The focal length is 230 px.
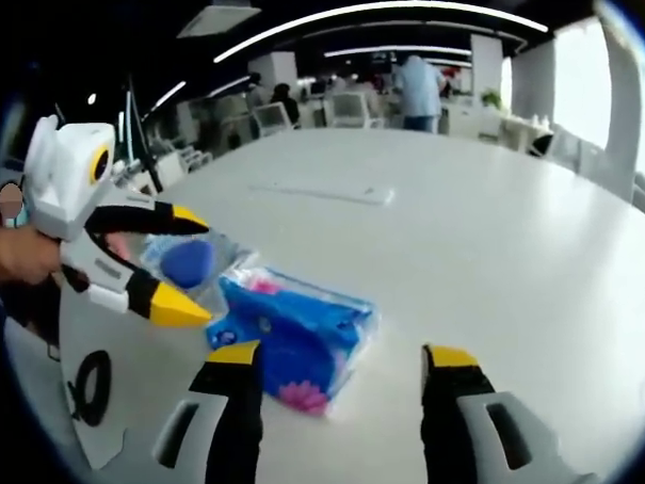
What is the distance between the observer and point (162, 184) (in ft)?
2.424

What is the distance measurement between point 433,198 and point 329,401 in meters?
0.319

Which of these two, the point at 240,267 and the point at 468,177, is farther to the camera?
the point at 468,177

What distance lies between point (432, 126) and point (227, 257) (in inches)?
103.16

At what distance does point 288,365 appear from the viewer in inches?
5.78

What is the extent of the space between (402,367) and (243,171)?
0.594 meters

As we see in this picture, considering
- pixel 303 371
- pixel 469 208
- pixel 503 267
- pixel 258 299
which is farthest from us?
pixel 469 208

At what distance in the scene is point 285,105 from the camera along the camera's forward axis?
2.354 metres

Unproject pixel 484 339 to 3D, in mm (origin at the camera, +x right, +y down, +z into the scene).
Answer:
(135, 82, 141)

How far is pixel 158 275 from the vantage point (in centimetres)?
26.3

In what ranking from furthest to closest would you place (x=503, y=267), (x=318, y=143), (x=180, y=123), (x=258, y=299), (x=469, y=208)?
(x=180, y=123) > (x=318, y=143) > (x=469, y=208) > (x=503, y=267) > (x=258, y=299)

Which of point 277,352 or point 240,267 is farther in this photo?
point 240,267

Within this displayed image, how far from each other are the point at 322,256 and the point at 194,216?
0.488ft

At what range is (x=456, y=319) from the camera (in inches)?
6.45

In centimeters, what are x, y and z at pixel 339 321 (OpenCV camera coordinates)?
(1.2, 5.8, 15.7)

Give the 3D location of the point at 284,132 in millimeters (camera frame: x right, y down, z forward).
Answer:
(-191, -525, 990)

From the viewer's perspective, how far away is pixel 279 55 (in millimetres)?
3316

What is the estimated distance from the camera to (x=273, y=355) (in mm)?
156

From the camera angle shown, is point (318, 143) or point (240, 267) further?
point (318, 143)

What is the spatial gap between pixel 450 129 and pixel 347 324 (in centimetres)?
292.8

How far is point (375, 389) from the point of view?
0.440 feet

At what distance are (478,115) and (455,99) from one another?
2.067 m

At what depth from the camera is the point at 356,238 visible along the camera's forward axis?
274 millimetres
